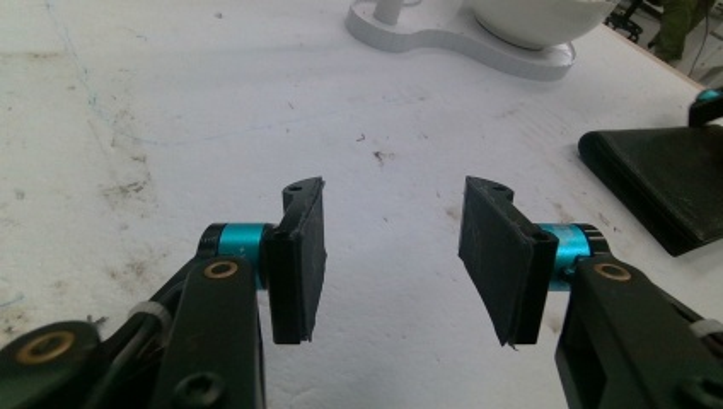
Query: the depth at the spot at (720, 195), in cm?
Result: 24.8 centimetres
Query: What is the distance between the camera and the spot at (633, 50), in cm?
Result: 49.7 centimetres
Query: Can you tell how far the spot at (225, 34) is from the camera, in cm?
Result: 23.7 centimetres
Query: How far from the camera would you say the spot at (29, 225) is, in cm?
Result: 12.6 centimetres
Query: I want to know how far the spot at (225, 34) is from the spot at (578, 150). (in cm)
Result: 25.6 centimetres
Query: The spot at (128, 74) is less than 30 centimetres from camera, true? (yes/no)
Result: yes
